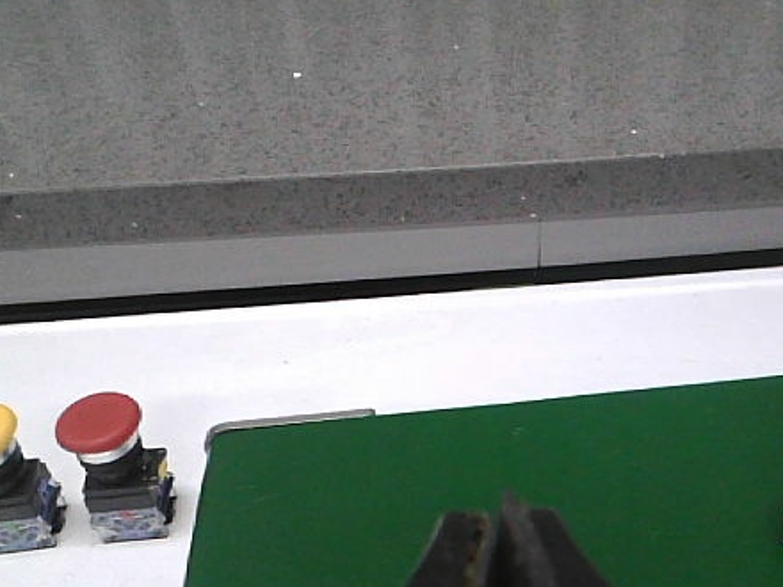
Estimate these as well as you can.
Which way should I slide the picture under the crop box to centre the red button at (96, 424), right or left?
right
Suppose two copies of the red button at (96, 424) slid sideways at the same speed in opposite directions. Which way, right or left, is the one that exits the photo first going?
left
